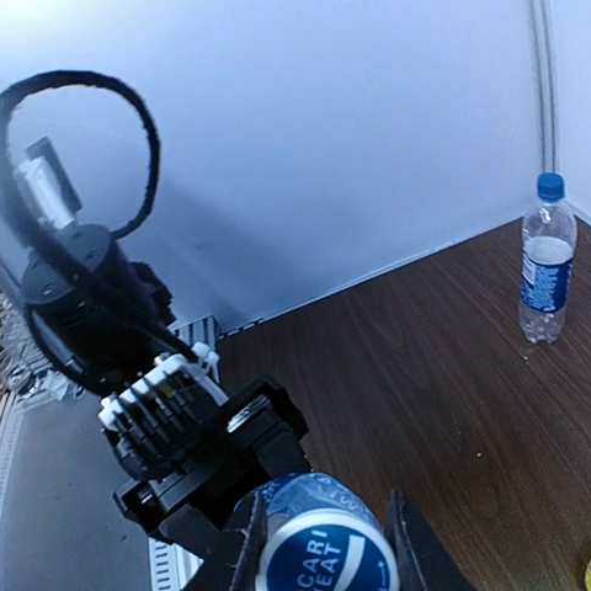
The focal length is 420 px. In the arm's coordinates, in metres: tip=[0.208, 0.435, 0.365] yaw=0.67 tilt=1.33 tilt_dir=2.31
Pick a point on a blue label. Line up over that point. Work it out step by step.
Blue label: at (547, 282)
Going straight down, the gripper lands: below the picture
Error right in the picture ≈ 0.209 m
Error up in the picture ≈ 0.310 m
Picture right, in the arm's axes = (cos(yaw), sin(yaw)) = (cos(0.67), sin(0.67)) = (0.784, 0.621)
Picture up, in the arm's axes = (-sin(yaw), cos(yaw)) = (-0.621, 0.784)
Move = error right × picture right + error up × picture up = 0.209 × (0.784, 0.621) + 0.310 × (-0.621, 0.784) = (-0.029, 0.373) m
Target = tip + move = (0.208, 0.435) + (-0.029, 0.373) = (0.179, 0.808) m
Length of the move = √((-0.029)² + 0.373²) = 0.374 m
Already lined up (within 0.02 m)? 0.374 ≥ 0.02, so no
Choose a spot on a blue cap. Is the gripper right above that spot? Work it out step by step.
Blue cap: at (549, 181)
Going straight down, the gripper lands: below the picture
Error right in the picture ≈ 0.215 m
Error up in the picture ≈ 0.325 m
Picture right, in the arm's axes = (cos(yaw), sin(yaw)) = (cos(0.67), sin(0.67)) = (0.784, 0.621)
Picture up, in the arm's axes = (-sin(yaw), cos(yaw)) = (-0.621, 0.784)
Move = error right × picture right + error up × picture up = 0.215 × (0.784, 0.621) + 0.325 × (-0.621, 0.784) = (-0.033, 0.388) m
Target = tip + move = (0.208, 0.435) + (-0.033, 0.388) = (0.175, 0.823) m
Length of the move = √((-0.033)² + 0.388²) = 0.389 m
Lined up (within 0.02 m)? 0.389 ≥ 0.02, so no
